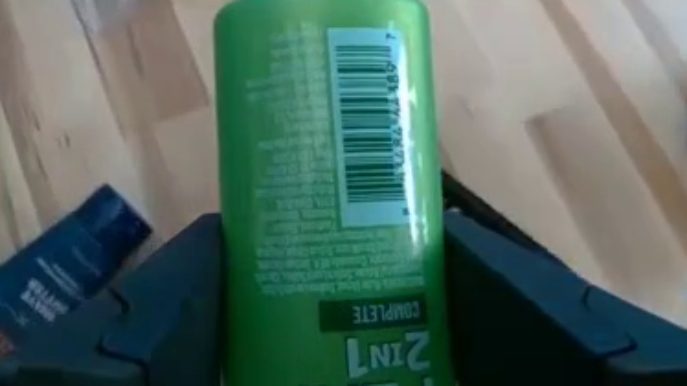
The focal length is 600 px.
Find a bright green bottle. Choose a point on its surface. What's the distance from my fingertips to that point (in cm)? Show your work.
Where the fingertips would meet: pixel (338, 232), depth ≈ 10.9 cm
Bright green bottle: pixel (338, 381), depth ≈ 8.3 cm
Ahead = object depth - fingertip depth = 8.3 - 10.9 = -2.6 cm
Right of the fingertips ≈ -0.2 cm
Down from the fingertips ≈ 1.6 cm
Total distance = √(ahead² + right² + down²) = √((-2.6)² + (-0.2)² + 1.6²) = 3.1 cm
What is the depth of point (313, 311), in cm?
8.4
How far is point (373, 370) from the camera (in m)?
0.083
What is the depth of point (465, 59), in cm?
29.4
